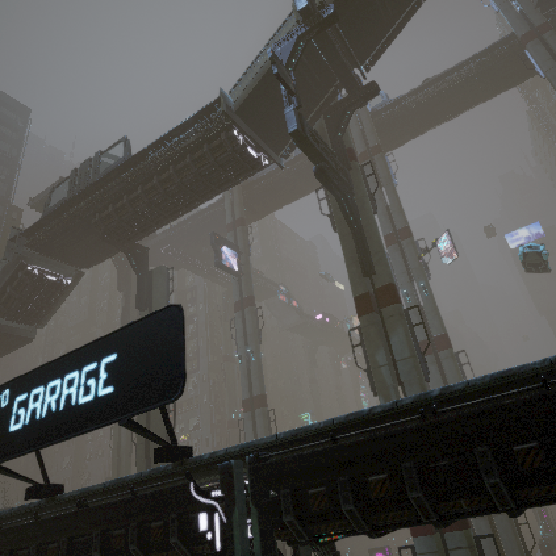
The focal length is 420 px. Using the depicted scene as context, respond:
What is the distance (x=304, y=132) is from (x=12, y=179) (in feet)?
154

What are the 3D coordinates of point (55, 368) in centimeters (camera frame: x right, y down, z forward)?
(-536, 218, 1080)

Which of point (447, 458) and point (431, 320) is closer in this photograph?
point (447, 458)

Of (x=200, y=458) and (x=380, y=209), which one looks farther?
(x=380, y=209)

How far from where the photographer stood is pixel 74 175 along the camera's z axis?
29.5 meters

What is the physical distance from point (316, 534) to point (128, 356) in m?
5.37

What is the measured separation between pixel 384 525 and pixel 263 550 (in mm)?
2710

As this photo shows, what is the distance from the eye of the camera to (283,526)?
899 centimetres

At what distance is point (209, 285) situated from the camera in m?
73.7

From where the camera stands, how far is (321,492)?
27.8 ft

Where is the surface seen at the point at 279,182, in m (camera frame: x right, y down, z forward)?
(0.26, -10.49, 45.29)

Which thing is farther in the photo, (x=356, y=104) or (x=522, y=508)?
(x=356, y=104)

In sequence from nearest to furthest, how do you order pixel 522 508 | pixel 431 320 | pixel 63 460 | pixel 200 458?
pixel 522 508
pixel 200 458
pixel 431 320
pixel 63 460

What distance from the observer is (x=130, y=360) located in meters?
9.29

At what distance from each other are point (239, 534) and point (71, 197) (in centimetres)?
2430

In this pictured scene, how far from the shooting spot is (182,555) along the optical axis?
33.2 ft

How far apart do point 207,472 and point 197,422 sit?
5419cm

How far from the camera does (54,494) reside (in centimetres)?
1149

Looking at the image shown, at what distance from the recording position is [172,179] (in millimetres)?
24800

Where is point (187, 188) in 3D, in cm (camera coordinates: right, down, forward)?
(-527, -534, 2511)

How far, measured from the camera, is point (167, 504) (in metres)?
10.4

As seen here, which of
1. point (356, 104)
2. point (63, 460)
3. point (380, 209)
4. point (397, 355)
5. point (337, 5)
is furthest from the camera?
point (63, 460)

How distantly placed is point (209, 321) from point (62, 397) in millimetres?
60625
